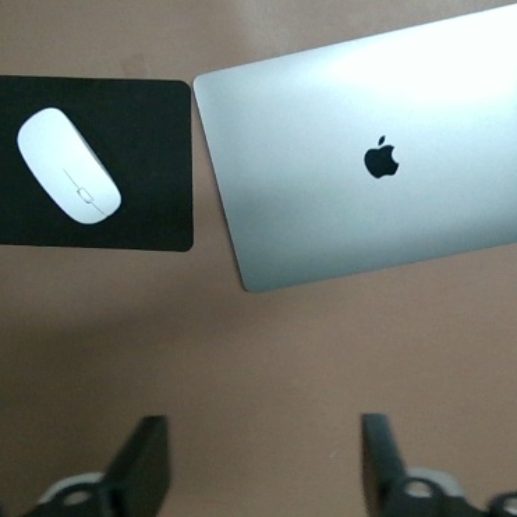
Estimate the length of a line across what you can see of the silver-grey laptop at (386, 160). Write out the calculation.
Physical span ≈ 20.9 cm
Edge pixels: (360, 39), (409, 261)
Apparent span = √((409 - 360)² + (261 - 39)²) = 227 px
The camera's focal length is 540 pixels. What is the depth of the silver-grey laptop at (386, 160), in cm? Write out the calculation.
Depth = focal length × physical span / apparent span = 540 × 20.9 / 227 = 49.7 cm
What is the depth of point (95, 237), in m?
0.528
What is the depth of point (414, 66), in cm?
47.8
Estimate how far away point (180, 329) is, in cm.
55.0
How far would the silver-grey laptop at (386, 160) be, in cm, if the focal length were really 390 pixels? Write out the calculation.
Depth = focal length × physical span / apparent span = 390 × 20.9 / 227 = 35.9 cm
